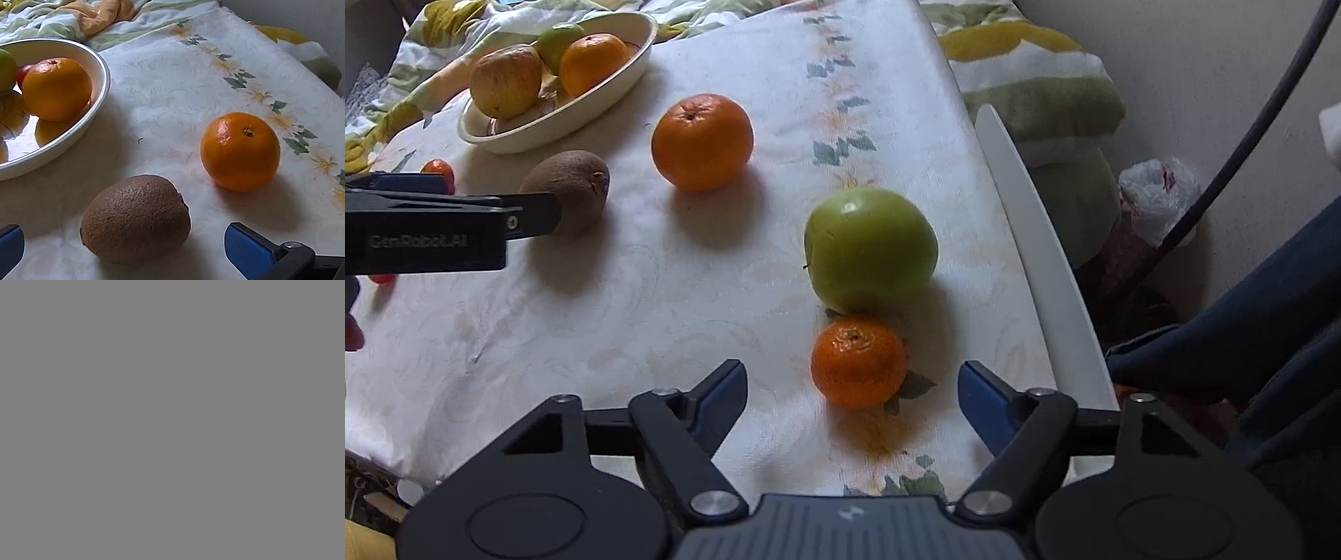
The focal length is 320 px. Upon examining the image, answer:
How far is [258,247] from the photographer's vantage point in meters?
0.111

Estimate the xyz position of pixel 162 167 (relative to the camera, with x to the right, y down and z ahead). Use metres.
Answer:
(-0.007, 0.021, 0.235)

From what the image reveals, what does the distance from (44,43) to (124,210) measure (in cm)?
23.0

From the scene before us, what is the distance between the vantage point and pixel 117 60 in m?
0.345

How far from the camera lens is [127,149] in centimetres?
24.5

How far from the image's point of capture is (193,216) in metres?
0.206

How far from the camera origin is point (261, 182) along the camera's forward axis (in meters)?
0.207

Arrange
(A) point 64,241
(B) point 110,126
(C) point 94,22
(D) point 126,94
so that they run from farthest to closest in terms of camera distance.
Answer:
1. (C) point 94,22
2. (D) point 126,94
3. (B) point 110,126
4. (A) point 64,241

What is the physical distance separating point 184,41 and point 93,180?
0.236m

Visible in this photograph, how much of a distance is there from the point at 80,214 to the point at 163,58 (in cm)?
20.8

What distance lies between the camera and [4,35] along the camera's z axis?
30.81 inches

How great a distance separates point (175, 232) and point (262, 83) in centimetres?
21.1

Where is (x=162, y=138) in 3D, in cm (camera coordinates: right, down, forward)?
(-0.8, -0.2, 25.7)

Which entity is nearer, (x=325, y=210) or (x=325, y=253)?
(x=325, y=253)

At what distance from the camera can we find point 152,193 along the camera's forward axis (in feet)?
0.570

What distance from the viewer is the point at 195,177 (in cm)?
23.1

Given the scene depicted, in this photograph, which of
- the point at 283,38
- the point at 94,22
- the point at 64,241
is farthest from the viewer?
the point at 94,22

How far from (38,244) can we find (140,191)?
0.077 m

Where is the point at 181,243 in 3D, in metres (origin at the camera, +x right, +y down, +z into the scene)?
(0.006, 0.058, 0.175)

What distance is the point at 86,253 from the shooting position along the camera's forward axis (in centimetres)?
18.1

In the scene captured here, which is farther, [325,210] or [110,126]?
[110,126]

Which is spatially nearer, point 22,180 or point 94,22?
point 22,180

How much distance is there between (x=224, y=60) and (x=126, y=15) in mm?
601
